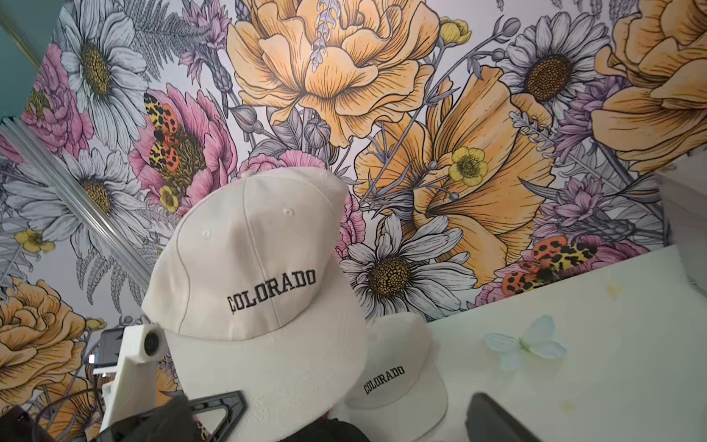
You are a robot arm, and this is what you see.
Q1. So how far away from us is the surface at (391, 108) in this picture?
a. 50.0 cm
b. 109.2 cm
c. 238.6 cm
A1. a. 50.0 cm

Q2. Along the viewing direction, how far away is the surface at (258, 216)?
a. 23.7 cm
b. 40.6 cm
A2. a. 23.7 cm

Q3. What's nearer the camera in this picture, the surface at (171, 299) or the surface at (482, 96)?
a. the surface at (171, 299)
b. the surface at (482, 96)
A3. a. the surface at (171, 299)

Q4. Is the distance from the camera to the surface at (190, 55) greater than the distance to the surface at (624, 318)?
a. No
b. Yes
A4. b. Yes

